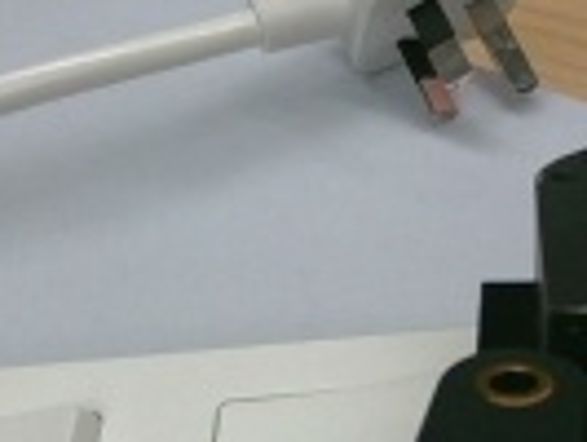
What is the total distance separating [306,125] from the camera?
0.630 ft

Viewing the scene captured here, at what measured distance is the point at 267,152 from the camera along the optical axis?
18.9 centimetres

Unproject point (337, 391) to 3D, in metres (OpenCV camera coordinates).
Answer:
(0.006, 0.021, 0.122)

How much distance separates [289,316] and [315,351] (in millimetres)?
35

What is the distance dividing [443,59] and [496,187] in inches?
0.99

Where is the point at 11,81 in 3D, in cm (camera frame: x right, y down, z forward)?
(-4.5, -2.4, 17.4)

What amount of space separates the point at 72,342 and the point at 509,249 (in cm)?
7.3

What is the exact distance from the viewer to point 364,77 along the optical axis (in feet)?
0.65

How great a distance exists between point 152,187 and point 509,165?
0.07m

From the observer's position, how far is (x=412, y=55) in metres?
0.18

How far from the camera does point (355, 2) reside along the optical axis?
17.4cm

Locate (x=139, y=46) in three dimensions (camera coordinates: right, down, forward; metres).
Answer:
(-0.025, -0.030, 0.175)

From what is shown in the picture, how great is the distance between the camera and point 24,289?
0.586ft

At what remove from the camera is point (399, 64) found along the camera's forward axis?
7.76 inches

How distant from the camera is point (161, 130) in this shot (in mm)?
199

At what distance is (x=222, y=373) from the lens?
0.13m

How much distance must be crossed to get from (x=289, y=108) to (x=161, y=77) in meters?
0.03
